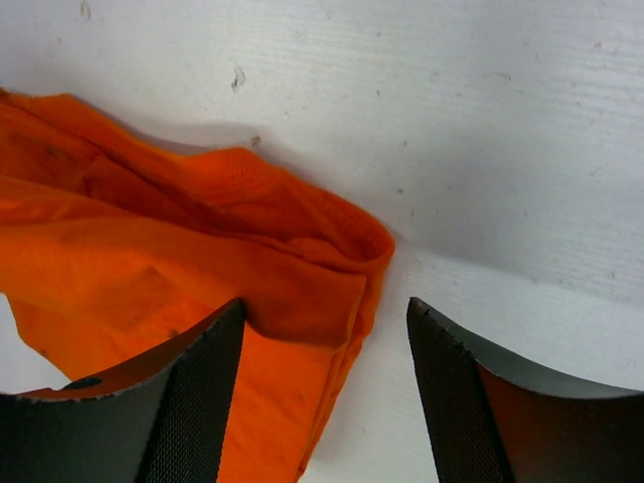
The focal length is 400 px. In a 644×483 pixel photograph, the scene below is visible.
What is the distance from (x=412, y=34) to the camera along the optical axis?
0.467 ft

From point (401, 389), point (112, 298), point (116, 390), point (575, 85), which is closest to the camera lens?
point (116, 390)

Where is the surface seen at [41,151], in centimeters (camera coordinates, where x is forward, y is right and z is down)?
(21.7, -16.0, -5.4)

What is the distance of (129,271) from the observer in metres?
0.145

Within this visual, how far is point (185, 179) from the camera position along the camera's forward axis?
18.5cm

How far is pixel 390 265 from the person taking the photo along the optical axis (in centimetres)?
18.3

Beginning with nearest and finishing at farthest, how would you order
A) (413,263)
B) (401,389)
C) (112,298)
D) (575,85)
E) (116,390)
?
(116,390)
(575,85)
(112,298)
(413,263)
(401,389)

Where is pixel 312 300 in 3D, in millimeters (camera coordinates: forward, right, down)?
(151, -7, 20)

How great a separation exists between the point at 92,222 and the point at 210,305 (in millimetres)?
57

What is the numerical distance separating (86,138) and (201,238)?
0.363ft

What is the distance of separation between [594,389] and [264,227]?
0.464 ft

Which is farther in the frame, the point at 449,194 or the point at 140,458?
the point at 449,194

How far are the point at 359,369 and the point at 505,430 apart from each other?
15.2 centimetres

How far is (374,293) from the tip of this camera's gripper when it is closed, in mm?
29

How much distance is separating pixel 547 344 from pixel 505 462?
0.120 meters

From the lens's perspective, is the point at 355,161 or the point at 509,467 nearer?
the point at 509,467

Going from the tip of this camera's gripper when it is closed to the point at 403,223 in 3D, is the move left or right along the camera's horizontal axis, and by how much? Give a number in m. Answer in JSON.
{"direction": "right", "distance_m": 0.033}

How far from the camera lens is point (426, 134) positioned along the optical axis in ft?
0.507

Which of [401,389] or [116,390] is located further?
[401,389]

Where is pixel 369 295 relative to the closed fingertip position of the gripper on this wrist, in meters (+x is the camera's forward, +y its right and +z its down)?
(0.019, 0.018, 0.002)

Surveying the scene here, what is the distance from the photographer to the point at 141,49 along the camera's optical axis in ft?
0.611

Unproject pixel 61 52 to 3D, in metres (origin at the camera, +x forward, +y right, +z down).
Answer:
(0.205, -0.140, -0.102)

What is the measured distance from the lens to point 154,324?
0.587 ft

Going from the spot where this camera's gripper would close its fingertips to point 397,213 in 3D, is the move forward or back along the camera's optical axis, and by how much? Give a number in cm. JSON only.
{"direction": "forward", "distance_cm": 2.3}

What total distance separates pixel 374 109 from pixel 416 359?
0.097 meters

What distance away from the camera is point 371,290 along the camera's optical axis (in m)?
0.168

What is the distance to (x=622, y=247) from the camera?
0.145 meters
